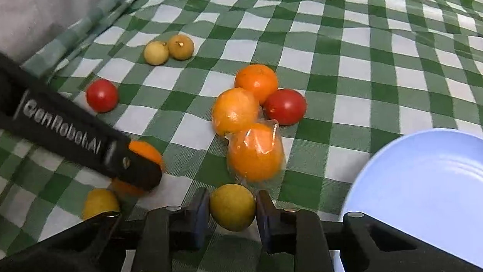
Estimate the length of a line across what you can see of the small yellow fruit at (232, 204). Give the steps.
Real span ≈ 2.2 cm
Endpoints: (232, 184), (232, 231)
Span in pixels = 231 − 184 = 47 px
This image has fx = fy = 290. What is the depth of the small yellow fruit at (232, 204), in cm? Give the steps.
Distance from the camera = focal length × real span ÷ span in pixels = 290 × 2.2 ÷ 47 = 13.6 cm
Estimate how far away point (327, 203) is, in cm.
17.8
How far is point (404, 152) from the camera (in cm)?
17.5
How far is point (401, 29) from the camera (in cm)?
30.6
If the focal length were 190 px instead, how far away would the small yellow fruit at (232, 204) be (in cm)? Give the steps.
Distance from the camera = focal length × real span ÷ span in pixels = 190 × 2.2 ÷ 47 = 8.9 cm
